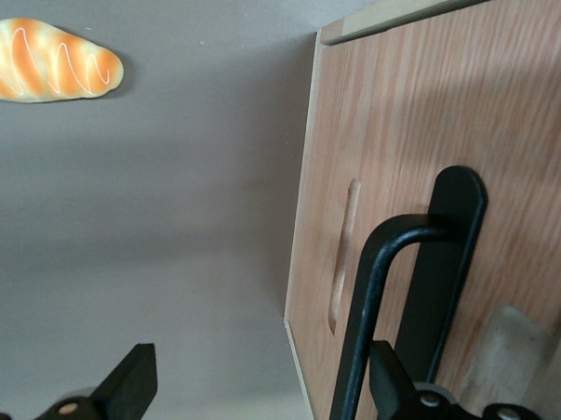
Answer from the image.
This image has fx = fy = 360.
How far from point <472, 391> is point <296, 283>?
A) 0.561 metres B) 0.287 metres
B)
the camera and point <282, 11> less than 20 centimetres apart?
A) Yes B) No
B)
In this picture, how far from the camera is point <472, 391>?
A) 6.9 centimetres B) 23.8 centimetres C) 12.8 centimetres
C)
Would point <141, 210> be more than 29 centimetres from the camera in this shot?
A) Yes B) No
A)
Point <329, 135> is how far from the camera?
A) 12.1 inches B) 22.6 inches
A)
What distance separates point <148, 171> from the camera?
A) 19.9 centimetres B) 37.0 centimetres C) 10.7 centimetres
B)
